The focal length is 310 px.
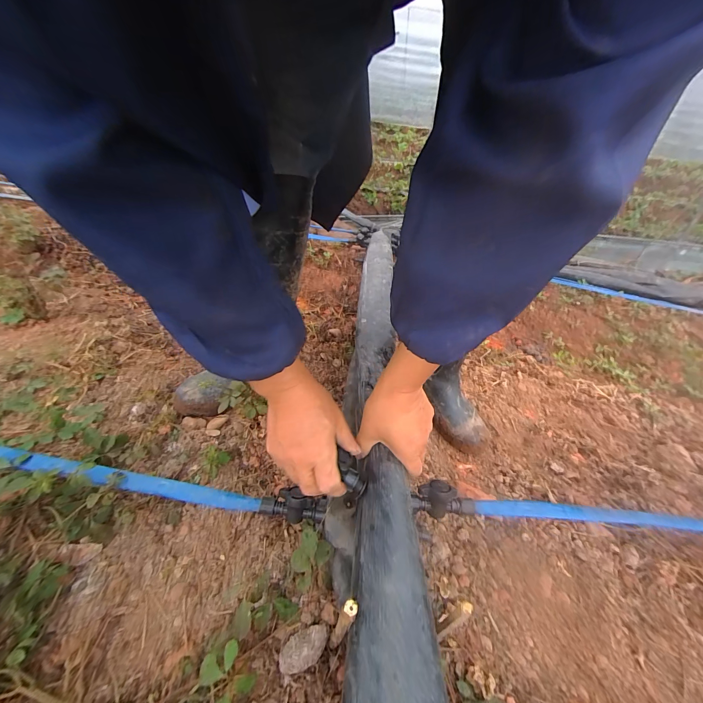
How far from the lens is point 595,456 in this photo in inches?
23.76

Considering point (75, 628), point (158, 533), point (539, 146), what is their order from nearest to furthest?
point (539, 146), point (75, 628), point (158, 533)

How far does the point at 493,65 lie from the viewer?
0.17 meters

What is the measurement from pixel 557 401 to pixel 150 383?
95.4 cm

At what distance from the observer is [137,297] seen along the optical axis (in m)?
1.04

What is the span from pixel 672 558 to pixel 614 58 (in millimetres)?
582

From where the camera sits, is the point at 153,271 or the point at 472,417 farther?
the point at 472,417

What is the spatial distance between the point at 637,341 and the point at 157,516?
1609mm

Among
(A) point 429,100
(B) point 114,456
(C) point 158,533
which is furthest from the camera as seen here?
(A) point 429,100

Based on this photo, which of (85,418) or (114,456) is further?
(85,418)

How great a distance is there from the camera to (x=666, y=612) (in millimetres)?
389

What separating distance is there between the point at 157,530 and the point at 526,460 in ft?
2.11

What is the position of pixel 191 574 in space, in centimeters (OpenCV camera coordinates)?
(-20.2, 28.0, 38.4)

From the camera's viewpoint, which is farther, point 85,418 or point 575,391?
point 575,391

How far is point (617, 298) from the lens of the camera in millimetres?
1394

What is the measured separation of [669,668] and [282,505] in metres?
0.49

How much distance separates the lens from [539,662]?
339 millimetres

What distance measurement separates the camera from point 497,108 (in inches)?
6.86

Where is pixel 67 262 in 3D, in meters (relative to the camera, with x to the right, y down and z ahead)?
(-1.177, -0.370, 1.266)

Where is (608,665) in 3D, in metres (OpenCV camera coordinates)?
(0.285, 0.348, 0.339)

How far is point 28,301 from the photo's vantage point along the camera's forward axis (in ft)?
2.40

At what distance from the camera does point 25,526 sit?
40.1 cm

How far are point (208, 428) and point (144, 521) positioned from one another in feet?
0.52
